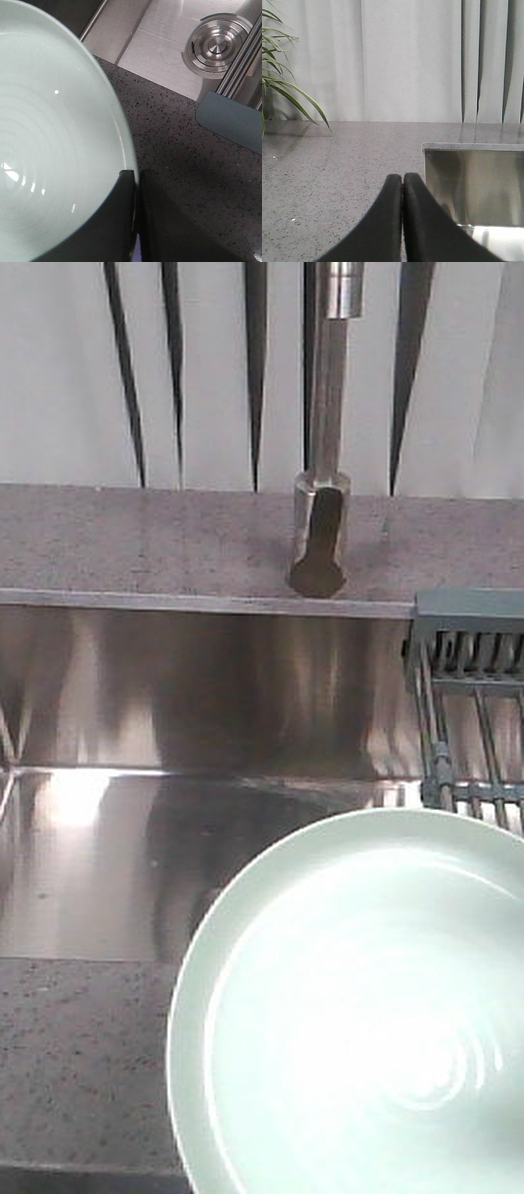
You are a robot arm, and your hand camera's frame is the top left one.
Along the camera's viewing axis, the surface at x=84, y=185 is 13.7 cm out.
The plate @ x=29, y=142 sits 14.9 cm from the camera.
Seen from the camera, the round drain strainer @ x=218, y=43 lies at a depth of 47.6 cm.
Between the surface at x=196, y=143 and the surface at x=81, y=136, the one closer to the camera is the surface at x=81, y=136.
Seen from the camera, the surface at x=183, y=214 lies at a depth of 8.3 cm.
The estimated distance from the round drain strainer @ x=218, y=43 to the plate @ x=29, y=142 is 42.1 cm.
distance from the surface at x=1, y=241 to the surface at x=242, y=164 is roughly 18.5 cm
